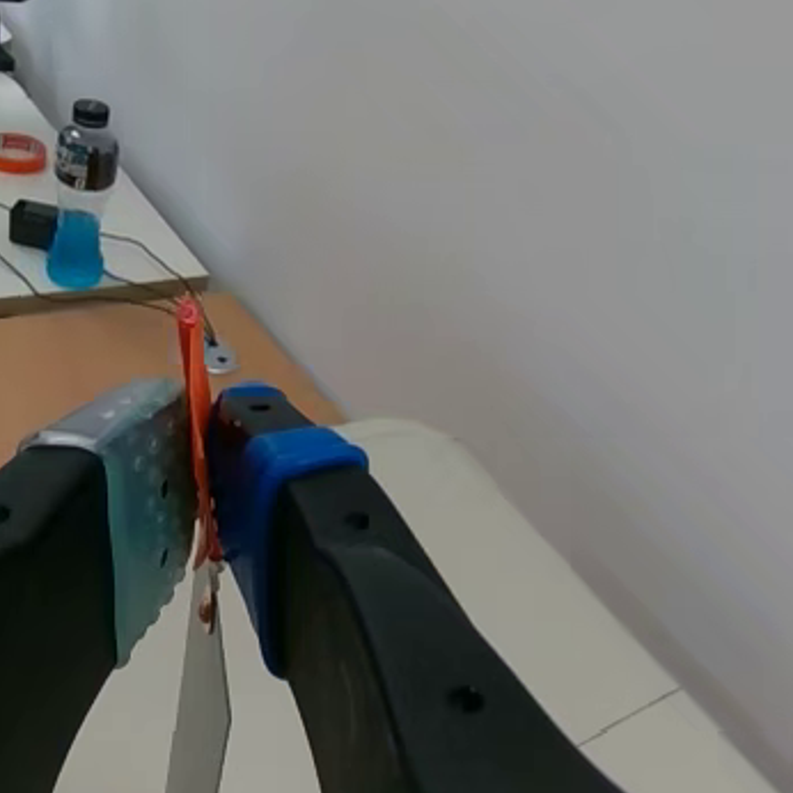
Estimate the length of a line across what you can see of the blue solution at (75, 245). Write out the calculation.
Real span ≈ 8.9 cm
Endpoints: (75, 212), (75, 287)
Span in pixels = 287 - 212 = 75 px
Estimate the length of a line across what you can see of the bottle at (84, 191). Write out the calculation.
Real span ≈ 22.3 cm
Endpoints: (78, 288), (91, 98)
Span in pixels = √((91 - 78)² + (288 - 98)²) = 190 px
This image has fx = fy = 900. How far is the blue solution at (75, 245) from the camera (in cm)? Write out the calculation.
Depth = focal length · real span / span in pixels = 900 · 8.9 / 75 = 106.8 cm
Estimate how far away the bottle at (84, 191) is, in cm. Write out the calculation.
Depth = focal length · real span / span in pixels = 900 · 22.3 / 190 = 105.6 cm
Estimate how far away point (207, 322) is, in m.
1.094
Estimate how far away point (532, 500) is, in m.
0.821
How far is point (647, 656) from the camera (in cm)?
56.3
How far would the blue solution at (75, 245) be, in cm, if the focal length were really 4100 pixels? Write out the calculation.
Depth = focal length · real span / span in pixels = 4100 · 8.9 / 75 = 486.5 cm
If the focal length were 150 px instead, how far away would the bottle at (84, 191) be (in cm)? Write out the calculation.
Depth = focal length · real span / span in pixels = 150 · 22.3 / 190 = 17.6 cm
